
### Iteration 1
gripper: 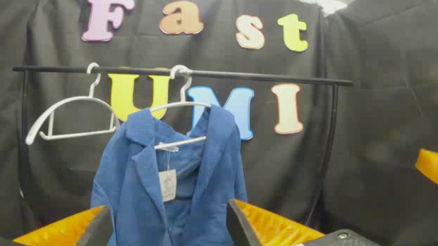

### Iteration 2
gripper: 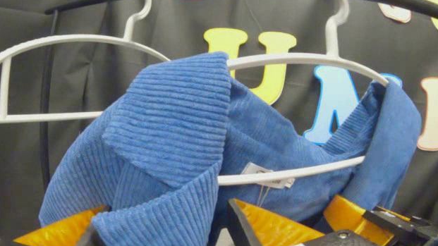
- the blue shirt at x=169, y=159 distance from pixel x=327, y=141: 21 cm
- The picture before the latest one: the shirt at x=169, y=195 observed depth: 55 cm
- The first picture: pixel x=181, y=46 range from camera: 112 cm
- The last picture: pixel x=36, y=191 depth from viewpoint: 73 cm
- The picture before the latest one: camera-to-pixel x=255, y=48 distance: 110 cm
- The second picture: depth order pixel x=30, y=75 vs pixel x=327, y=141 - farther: pixel x=30, y=75
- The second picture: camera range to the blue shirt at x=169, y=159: 10 cm
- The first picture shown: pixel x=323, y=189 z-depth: 105 cm
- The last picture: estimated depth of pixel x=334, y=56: 16 cm
